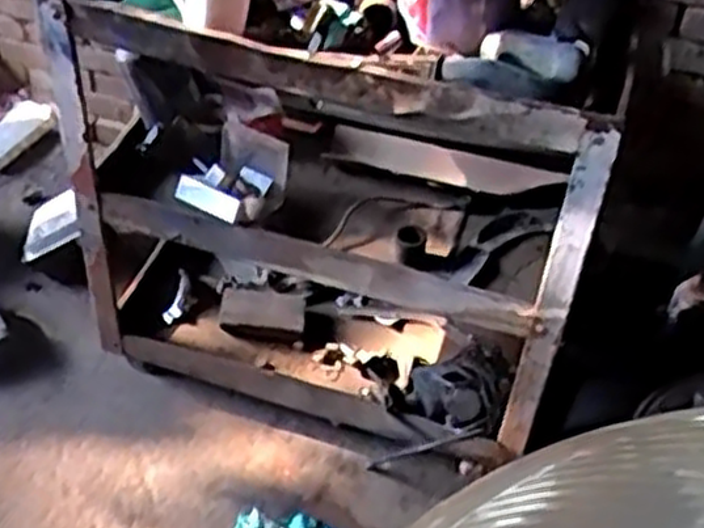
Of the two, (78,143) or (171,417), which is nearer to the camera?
(78,143)

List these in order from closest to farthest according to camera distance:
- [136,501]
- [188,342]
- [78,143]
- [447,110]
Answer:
[447,110], [78,143], [136,501], [188,342]

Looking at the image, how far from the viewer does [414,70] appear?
111.8 centimetres

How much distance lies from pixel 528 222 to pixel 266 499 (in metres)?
0.63

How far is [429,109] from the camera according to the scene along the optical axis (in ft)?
3.64

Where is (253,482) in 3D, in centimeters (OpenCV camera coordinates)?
(-16.7, 37.2, 160.0)

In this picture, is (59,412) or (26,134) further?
(26,134)

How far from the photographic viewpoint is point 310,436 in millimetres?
1646

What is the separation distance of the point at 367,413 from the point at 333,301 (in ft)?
0.84

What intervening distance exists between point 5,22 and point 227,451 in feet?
3.75

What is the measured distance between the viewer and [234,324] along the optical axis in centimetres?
169.6

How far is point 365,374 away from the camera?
1643 millimetres

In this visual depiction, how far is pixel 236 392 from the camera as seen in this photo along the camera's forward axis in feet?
5.36

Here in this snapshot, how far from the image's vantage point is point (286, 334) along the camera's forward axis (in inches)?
66.45

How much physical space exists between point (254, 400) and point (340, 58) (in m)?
0.72

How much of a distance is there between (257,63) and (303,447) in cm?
75.9

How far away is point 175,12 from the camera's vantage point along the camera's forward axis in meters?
1.17

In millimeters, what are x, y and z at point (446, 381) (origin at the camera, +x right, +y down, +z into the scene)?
(151, 190, 1528)

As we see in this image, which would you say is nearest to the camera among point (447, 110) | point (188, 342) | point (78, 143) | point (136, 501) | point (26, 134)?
point (447, 110)

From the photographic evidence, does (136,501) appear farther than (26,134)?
No

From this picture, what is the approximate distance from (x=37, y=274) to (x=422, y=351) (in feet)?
2.50

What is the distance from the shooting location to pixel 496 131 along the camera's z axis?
3.536 ft

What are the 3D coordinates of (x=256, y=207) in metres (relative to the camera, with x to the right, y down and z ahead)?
(-0.143, -0.084, 1.402)
